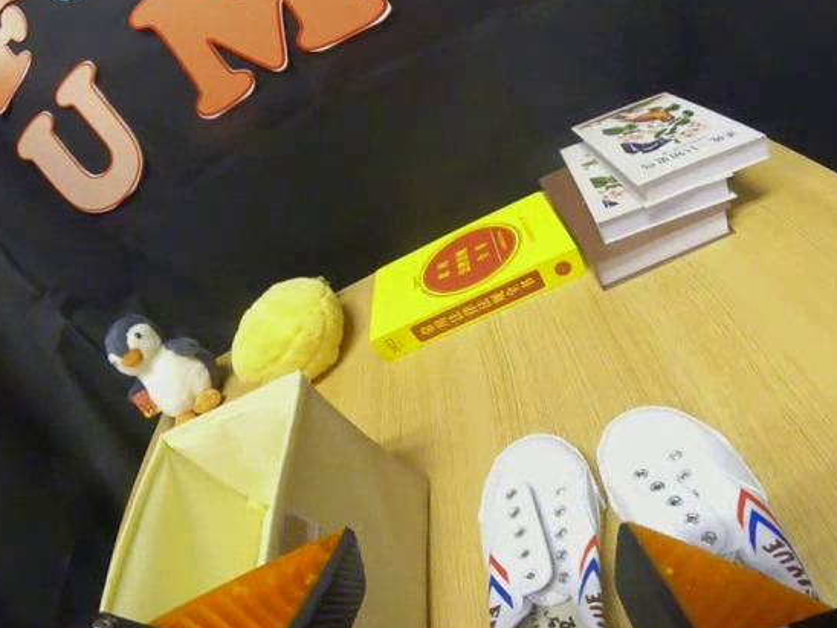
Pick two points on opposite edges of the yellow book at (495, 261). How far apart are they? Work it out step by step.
Actual size ≈ 26.0 cm
Edges: (371, 317), (566, 230)
Size in pixels = sqrt((566 - 371)^2 + (317 - 230)^2) = 214 px
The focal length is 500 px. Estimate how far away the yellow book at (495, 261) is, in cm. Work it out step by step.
Depth = focal length * actual size / size in pixels = 500 * 26.0 / 214 = 60.7 cm
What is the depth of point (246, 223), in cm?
82.4
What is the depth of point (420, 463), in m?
0.439
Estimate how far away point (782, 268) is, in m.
0.414
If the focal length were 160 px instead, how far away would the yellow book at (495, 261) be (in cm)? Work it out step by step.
Depth = focal length * actual size / size in pixels = 160 * 26.0 / 214 = 19.4 cm
